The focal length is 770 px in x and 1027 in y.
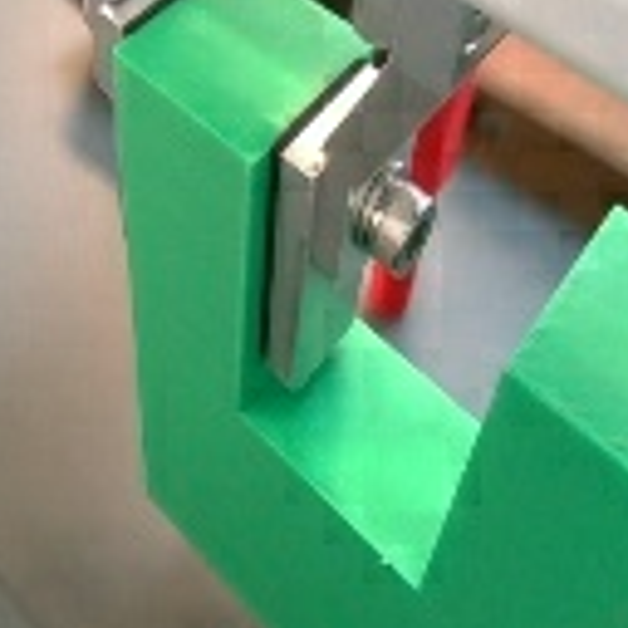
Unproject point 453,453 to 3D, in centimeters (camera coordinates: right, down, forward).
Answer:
(2.6, 2.0, 14.9)

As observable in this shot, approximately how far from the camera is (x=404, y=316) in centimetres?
28.5

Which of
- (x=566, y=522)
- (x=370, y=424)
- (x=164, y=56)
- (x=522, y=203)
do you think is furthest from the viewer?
(x=522, y=203)

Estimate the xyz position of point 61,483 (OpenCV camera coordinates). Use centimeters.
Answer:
(-8.0, 4.0, 23.3)

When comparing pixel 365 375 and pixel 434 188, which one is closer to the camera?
pixel 365 375

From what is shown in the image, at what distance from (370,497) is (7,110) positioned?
0.249 metres

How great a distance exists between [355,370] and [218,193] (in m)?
0.047

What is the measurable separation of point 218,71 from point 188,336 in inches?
1.55

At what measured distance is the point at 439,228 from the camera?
0.311 m

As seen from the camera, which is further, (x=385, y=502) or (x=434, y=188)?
(x=434, y=188)

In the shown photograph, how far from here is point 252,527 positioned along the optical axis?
163 millimetres

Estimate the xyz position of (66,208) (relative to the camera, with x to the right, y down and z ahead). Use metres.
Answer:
(-0.097, -0.032, 0.296)

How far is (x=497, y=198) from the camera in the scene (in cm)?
32.3

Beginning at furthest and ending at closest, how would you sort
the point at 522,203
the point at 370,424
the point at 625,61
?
1. the point at 522,203
2. the point at 370,424
3. the point at 625,61

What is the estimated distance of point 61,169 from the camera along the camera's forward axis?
30.7 cm

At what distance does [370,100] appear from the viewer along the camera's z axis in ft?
0.377

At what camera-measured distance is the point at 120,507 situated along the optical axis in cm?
23.2

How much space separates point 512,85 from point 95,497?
0.633 ft

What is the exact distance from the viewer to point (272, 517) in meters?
0.156

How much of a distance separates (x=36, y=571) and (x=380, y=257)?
0.146m

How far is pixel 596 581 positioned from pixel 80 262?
22.1 cm

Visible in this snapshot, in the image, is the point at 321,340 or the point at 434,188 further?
the point at 434,188

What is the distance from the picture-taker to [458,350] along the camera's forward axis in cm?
28.0
